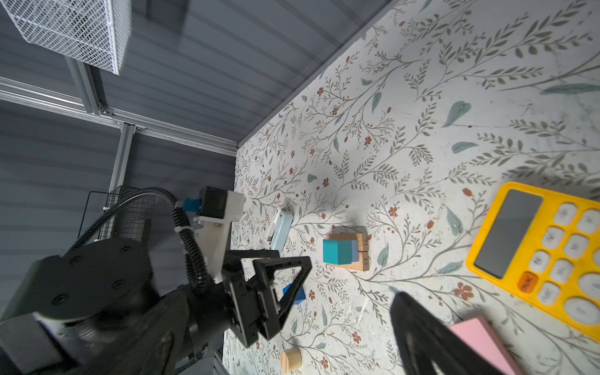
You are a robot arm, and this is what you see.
The left/right displacement of the pink block at (473,331) relative to the tool tip is 6.8 inches to the right.
The gap between the jaw tips and the teal block at (336,249) is about 8.1 inches.
The forward distance from the fingertips along the gripper's pointing direction to the yellow calculator at (534,253) is 2.6 inches.
Relative to my fingers, the yellow calculator at (534,253) is on my right.
The left-right offset of the tan cylinder at (290,356) with respect to the end effector is 0.2 inches to the right.
